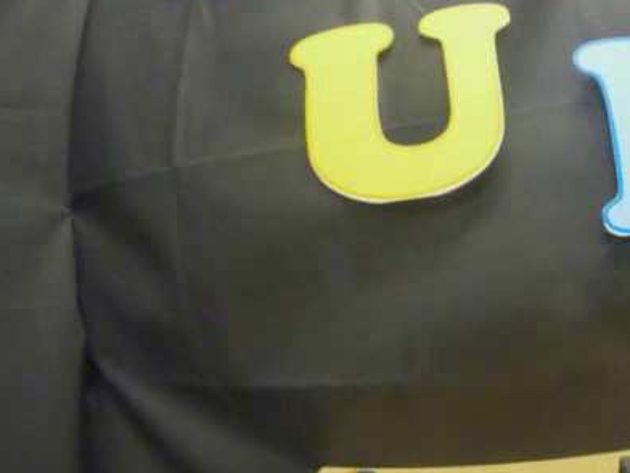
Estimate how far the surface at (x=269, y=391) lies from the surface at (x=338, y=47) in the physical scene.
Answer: 600 millimetres
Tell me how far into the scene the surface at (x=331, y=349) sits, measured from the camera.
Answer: 720 millimetres
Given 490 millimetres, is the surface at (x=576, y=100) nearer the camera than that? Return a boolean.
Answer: False
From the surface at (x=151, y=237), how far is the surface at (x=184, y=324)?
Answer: 166 millimetres
